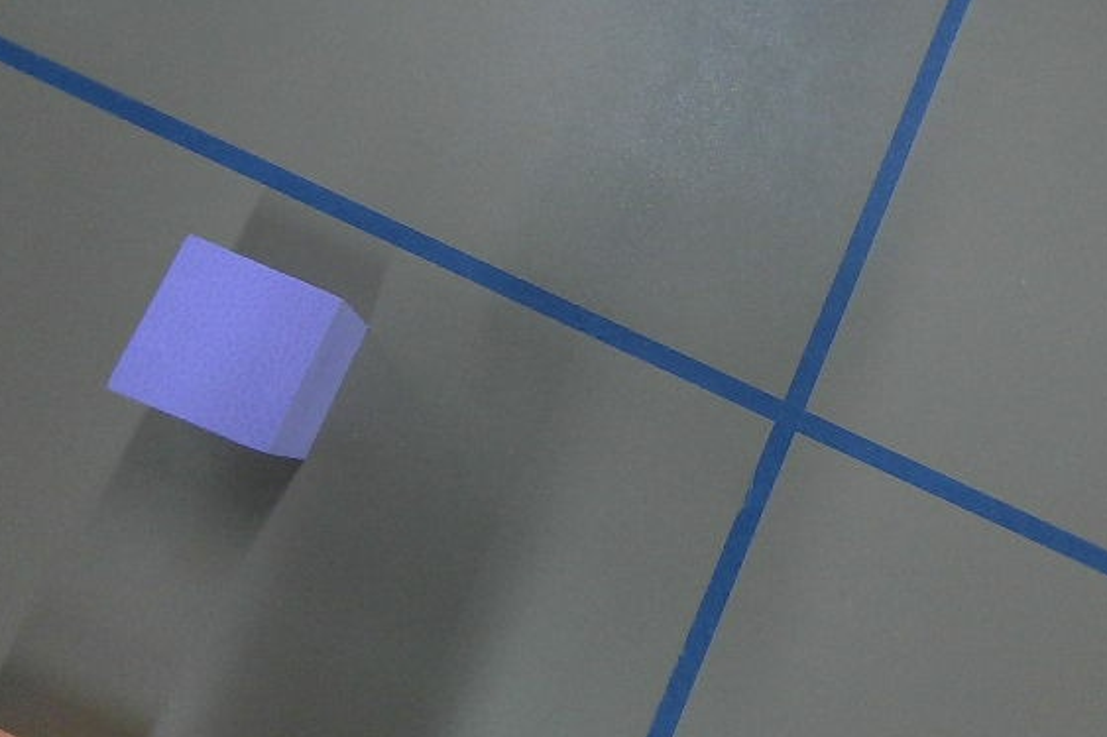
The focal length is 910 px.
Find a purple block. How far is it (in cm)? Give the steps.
Position in the image: (242, 350)
Endpoints: (148, 310), (336, 390)
Size in the image = sqrt((336 - 148)^2 + (390 - 310)^2) = 204 px
Physical size: about 7.5 cm
Distance from the camera = focal length * physical size / size in the image = 910 * 7.5 / 204 = 33.5 cm
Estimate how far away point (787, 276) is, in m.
0.410
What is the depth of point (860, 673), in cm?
38.1
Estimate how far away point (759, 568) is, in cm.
38.5
